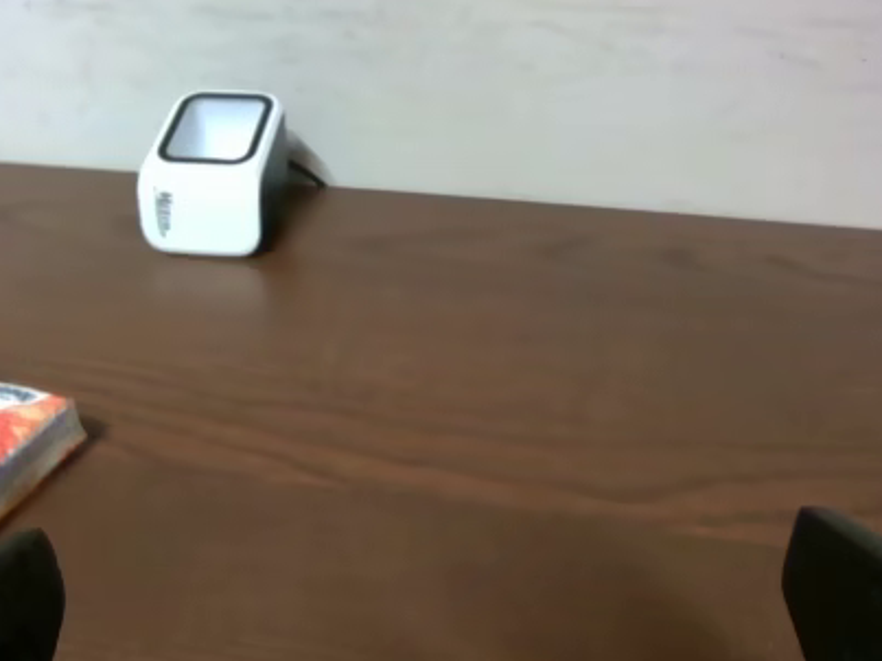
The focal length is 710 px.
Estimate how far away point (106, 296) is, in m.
0.462
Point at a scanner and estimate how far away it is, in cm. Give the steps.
Location: (217, 174)
Edge pixels: (138, 174), (285, 174)
Apparent span = 285 - 138 = 147 px
Actual span ~ 10.1 cm
Distance = focal length * actual span / apparent span = 710 * 10.1 / 147 = 48.8 cm
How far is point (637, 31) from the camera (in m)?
0.508
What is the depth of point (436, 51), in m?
0.541
